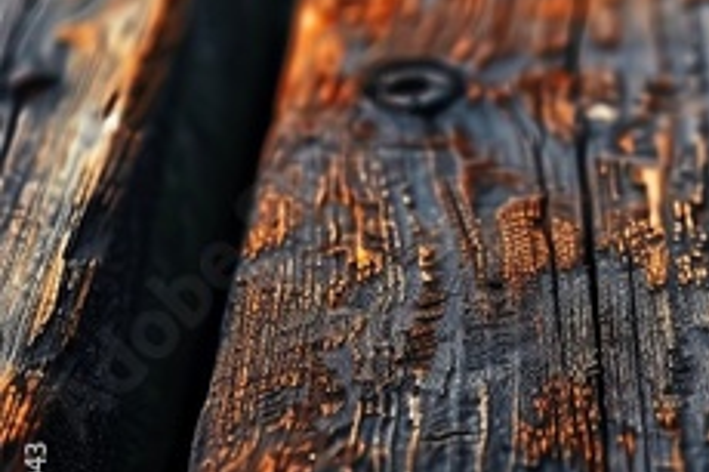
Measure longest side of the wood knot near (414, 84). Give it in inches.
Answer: 0.7 in.
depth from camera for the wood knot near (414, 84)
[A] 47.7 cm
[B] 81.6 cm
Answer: A
